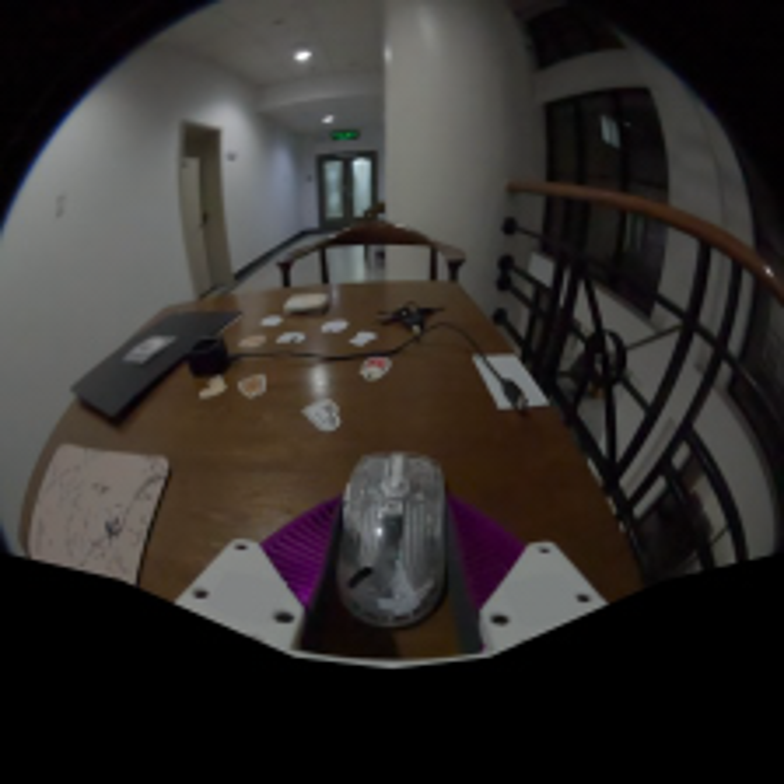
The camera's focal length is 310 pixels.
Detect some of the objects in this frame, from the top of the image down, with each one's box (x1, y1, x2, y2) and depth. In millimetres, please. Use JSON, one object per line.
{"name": "wooden chair", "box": [276, 220, 466, 287], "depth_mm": 1164}
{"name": "black cable", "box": [231, 322, 528, 410], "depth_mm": 292}
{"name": "black cylindrical object", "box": [189, 336, 231, 378], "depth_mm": 332}
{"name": "white paper sheet", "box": [472, 354, 550, 410], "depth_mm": 357}
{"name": "small paper sticker", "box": [360, 357, 392, 382], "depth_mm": 348}
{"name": "small paper sticker", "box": [238, 374, 266, 399], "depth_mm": 321}
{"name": "small paper sticker", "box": [200, 378, 228, 399], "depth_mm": 321}
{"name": "small paper sticker", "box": [301, 399, 340, 430], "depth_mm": 285}

